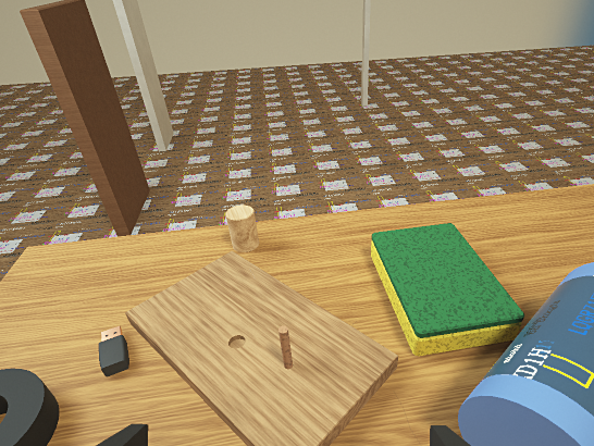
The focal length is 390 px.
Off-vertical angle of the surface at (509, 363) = 41°
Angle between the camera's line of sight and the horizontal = 33°
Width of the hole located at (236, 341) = 0.011 m
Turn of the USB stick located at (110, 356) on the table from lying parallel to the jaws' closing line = 63°
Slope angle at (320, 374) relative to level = 0°
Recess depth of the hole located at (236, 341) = 0.004 m
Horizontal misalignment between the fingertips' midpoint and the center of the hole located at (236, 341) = 0.103 m
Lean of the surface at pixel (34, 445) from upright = 0°
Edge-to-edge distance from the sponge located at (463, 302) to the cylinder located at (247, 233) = 0.102 m
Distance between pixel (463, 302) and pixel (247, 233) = 0.184 m
